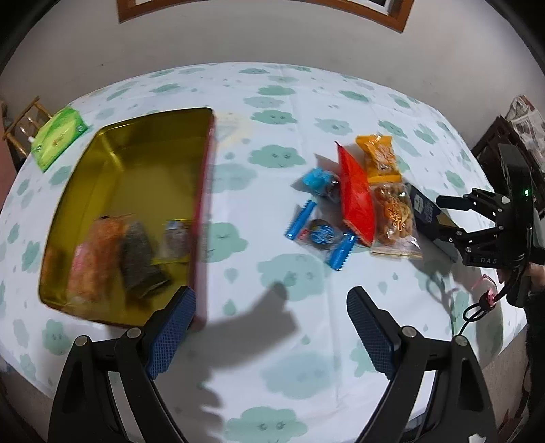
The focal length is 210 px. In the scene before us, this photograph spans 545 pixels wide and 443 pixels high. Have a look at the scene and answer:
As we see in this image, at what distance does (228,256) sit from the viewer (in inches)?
7.43

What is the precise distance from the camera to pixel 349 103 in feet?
1.137

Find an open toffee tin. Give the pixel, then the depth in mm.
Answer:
[146,163], 228 mm

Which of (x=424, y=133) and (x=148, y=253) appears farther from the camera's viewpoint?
(x=424, y=133)

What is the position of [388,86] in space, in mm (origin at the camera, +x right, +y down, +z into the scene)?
(756, -941, 963)

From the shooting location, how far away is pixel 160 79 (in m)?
0.352

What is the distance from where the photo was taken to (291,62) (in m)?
0.883

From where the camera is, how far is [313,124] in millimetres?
292

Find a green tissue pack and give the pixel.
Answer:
(57,137)

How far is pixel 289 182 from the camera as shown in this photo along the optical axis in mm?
233

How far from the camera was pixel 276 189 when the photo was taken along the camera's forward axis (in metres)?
0.227

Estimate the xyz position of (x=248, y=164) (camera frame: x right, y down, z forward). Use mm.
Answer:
(-27, -79, 239)

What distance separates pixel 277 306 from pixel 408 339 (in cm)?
12.4

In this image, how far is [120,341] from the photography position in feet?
0.191

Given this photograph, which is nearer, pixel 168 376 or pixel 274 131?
pixel 168 376

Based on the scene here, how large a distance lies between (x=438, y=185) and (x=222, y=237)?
0.358 meters

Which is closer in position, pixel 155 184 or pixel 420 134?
pixel 155 184

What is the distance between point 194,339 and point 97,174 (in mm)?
248

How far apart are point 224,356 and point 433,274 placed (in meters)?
0.249
